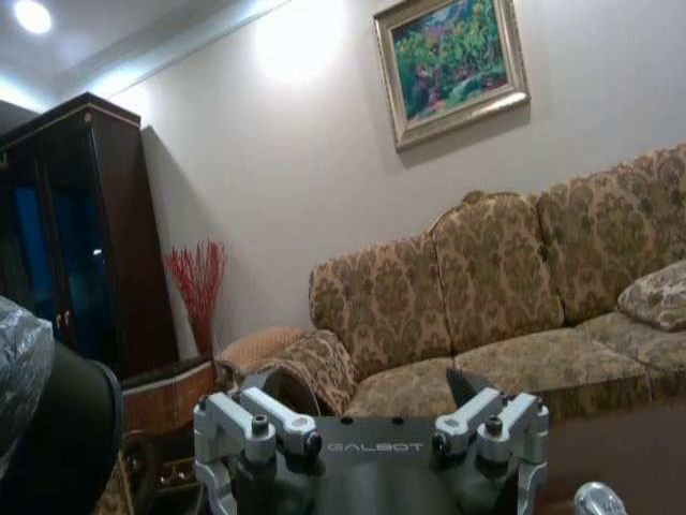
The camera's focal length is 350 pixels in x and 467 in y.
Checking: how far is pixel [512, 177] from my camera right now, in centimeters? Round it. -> The camera is 203 cm from pixel [512, 177].
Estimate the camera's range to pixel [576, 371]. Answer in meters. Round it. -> The camera is 1.14 m from pixel [576, 371].
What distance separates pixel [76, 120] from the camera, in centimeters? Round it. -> Close to 218 cm.
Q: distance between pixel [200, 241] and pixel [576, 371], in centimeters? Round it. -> It comes to 228 cm.
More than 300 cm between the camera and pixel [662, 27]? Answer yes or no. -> no
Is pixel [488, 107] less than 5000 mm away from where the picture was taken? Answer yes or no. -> yes
